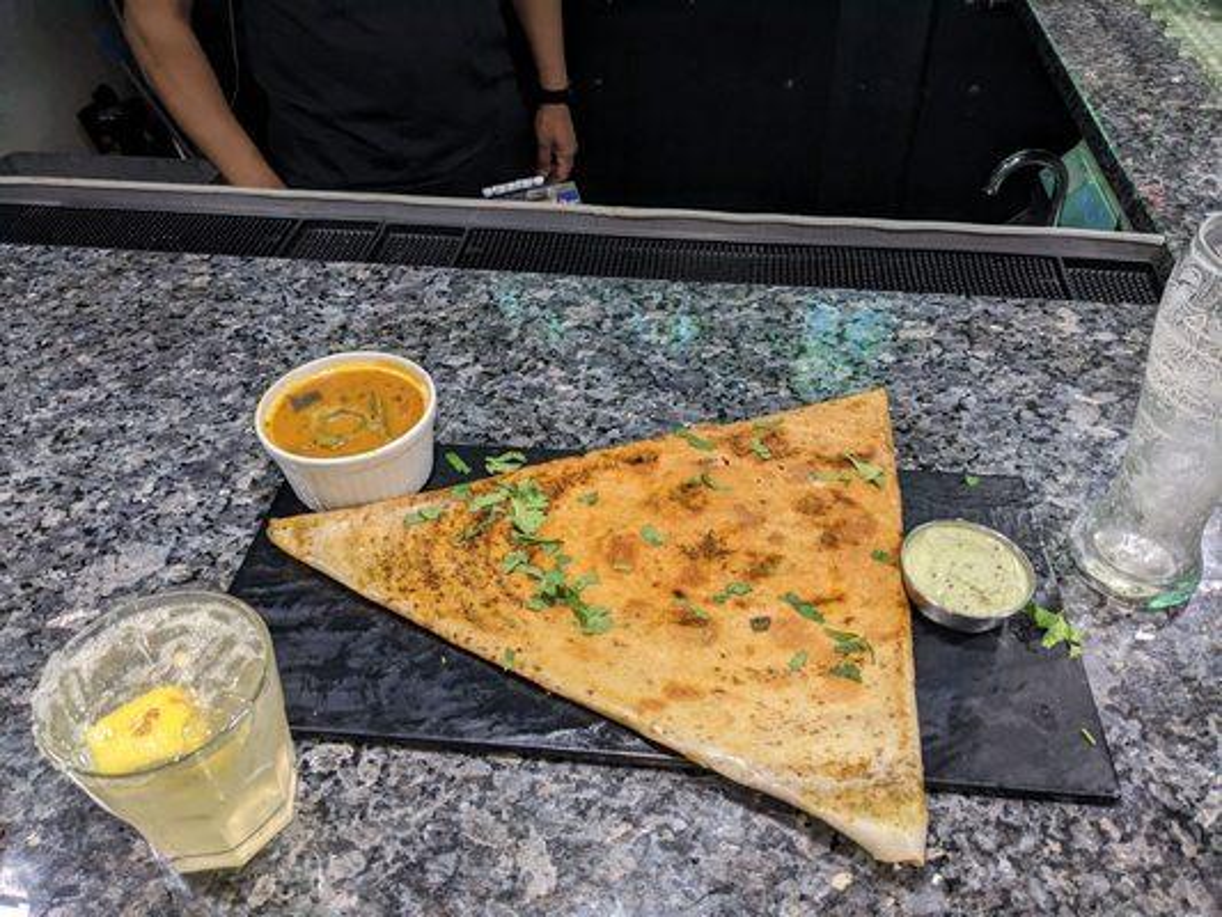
### Estimate depth: the white ramekin. Reply in plain English.
The picture puts the white ramekin at a depth of 73.3 centimeters.

### From the camera, how far is the clear drinking glass at (x=1165, y=448)? Reply in plain English.
Looking through the camera, the clear drinking glass at (x=1165, y=448) is about 67.8 centimeters away.

### Tell me the distance between the camera and the small metal bowl. Reply in plain English.
The camera depth at the small metal bowl is 68.2 centimeters.

### Is the surface at (x=833, y=592) at a shallower depth than the lemon wedge?
no

### Compute the depth of the yellow drink in camera coordinates. Reply in plain English.
By my estimate, the yellow drink is 60.0 centimeters from the camera.

### If I drew a straight line from the small metal bowl at (x=952, y=615) to the clear drinking glass at (x=1165, y=448), how long would it be? Reply in plain English.
From the small metal bowl at (x=952, y=615) to the clear drinking glass at (x=1165, y=448) it is 12.1 centimeters.

### Depth to the surface at (x=223, y=677), please. Reply in plain English.
The distance from the camera to the surface at (x=223, y=677) is 61.6 centimeters.

